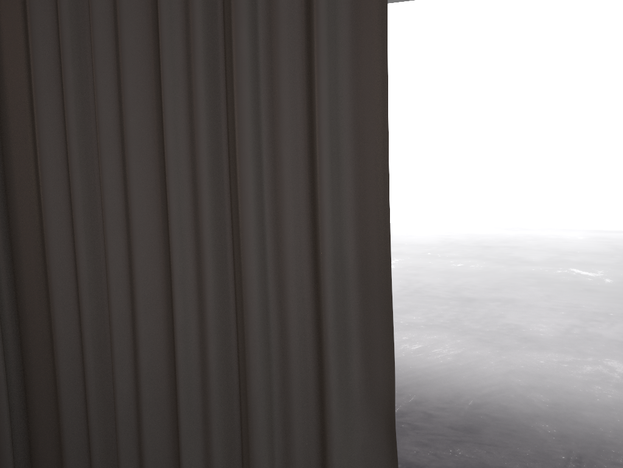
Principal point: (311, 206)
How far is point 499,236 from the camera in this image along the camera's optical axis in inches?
247

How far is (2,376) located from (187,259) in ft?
1.43

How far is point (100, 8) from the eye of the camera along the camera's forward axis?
740 mm

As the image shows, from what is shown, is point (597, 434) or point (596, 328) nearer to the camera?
point (597, 434)

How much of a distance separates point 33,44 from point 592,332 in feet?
10.2

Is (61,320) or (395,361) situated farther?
(395,361)

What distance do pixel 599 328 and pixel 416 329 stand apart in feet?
3.39

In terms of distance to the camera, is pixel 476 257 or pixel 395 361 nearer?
pixel 395 361

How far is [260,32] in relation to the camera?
0.67 m

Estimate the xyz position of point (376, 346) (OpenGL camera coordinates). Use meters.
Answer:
(0.08, -0.17, -0.66)

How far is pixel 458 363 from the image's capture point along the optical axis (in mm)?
2595

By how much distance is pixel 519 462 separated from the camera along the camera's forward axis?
5.81 feet

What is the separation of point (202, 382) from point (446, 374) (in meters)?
1.95

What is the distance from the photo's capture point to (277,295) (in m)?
0.71

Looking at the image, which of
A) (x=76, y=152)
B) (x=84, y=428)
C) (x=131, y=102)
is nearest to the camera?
(x=131, y=102)

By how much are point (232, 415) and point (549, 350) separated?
2409mm

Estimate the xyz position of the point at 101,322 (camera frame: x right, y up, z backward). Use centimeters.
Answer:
(-33, -18, -84)

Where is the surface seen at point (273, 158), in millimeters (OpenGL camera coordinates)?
(-48, 63, -686)

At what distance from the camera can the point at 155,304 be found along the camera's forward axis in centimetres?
78

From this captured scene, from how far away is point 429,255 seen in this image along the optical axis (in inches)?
206

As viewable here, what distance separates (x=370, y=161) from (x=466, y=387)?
2.00m

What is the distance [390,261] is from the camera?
2.03ft

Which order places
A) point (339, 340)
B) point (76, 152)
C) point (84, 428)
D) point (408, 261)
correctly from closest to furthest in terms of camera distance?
1. point (339, 340)
2. point (76, 152)
3. point (84, 428)
4. point (408, 261)
